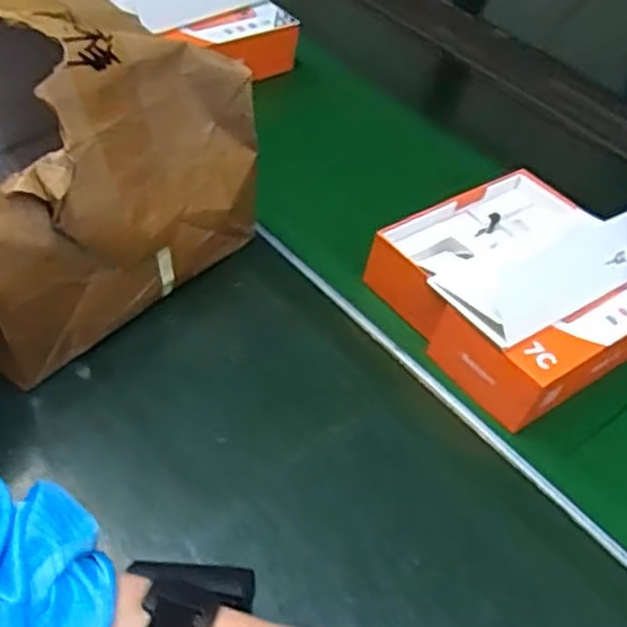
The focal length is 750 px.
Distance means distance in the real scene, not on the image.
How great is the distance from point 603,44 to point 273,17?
2.775ft

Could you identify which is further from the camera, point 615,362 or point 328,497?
point 615,362

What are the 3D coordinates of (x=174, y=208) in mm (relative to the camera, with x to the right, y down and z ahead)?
(-104, -78, 555)

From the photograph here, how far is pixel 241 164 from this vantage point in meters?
0.589

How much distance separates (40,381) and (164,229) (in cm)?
14.4

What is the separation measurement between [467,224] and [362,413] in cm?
21.5

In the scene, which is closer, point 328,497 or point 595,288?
point 328,497

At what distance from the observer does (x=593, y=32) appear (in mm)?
1453

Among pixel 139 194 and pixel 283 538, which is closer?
pixel 283 538

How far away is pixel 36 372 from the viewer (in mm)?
513

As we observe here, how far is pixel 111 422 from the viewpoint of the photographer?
52.8 centimetres

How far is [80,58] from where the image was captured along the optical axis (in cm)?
47.1

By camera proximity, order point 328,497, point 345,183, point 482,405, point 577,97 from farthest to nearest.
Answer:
1. point 577,97
2. point 345,183
3. point 482,405
4. point 328,497

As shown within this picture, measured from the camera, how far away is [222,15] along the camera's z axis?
81.3 centimetres

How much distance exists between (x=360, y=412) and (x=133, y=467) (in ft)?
0.547

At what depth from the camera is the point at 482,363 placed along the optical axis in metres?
0.548

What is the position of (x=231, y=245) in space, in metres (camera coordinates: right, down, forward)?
(-0.069, -0.056, 0.623)

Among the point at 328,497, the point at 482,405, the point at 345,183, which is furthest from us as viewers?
the point at 345,183

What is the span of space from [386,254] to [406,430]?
145 millimetres

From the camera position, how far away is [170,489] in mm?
492

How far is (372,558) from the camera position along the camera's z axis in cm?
46.4

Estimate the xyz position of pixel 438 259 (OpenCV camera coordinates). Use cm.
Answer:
(10.0, -4.2, 62.5)

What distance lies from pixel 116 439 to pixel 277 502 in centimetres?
12.7
